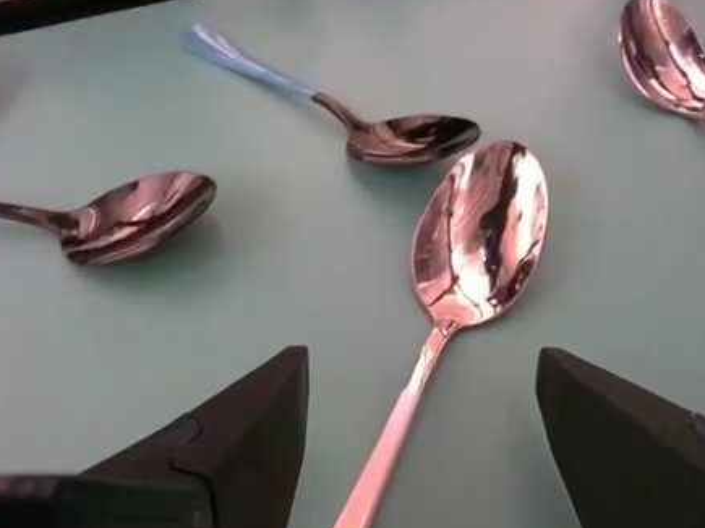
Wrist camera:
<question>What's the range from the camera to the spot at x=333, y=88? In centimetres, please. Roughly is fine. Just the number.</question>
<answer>21</answer>
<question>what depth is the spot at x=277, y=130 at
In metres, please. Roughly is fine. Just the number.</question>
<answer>0.19</answer>
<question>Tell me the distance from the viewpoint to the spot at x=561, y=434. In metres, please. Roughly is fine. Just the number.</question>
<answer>0.09</answer>
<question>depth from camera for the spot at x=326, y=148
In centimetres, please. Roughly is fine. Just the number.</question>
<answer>18</answer>
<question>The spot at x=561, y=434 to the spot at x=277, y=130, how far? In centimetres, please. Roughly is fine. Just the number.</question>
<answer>14</answer>
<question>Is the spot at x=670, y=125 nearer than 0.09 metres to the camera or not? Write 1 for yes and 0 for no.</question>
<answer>0</answer>
